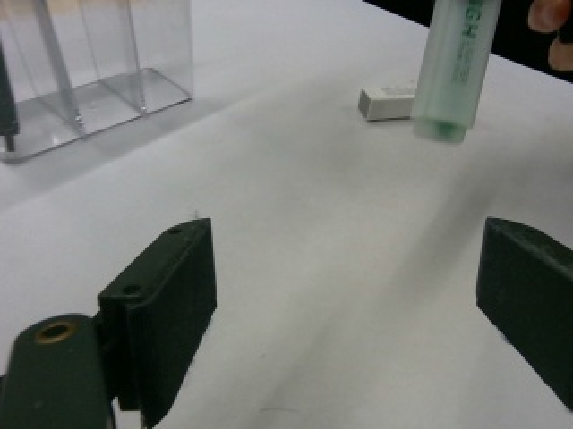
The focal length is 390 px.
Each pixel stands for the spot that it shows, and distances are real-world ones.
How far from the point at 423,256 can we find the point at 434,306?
32 mm

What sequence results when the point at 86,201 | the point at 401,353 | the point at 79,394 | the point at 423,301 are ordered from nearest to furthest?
the point at 79,394
the point at 401,353
the point at 423,301
the point at 86,201

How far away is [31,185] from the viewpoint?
0.216m

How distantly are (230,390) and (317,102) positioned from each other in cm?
23.1

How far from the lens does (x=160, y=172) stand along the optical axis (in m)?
0.234

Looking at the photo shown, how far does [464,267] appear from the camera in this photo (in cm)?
20.7

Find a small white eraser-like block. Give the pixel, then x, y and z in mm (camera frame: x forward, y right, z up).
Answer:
[389,100], at (291, 79, 87)

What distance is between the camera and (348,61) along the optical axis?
37.3cm

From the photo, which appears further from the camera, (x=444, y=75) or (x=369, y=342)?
(x=369, y=342)

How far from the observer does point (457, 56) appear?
145 mm

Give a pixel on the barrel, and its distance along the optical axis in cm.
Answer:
(455, 68), 14.5 cm

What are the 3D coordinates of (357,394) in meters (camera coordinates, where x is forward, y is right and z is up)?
(0.154, 0.029, -0.072)

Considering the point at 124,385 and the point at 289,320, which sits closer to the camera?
the point at 124,385

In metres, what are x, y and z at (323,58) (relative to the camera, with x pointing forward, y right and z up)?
(0.373, 0.036, 0.151)

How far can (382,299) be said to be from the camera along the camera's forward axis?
0.187 metres

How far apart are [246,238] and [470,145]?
199 millimetres

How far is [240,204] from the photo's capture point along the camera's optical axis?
22.3cm

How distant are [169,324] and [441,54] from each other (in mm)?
138

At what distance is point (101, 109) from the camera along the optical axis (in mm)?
243
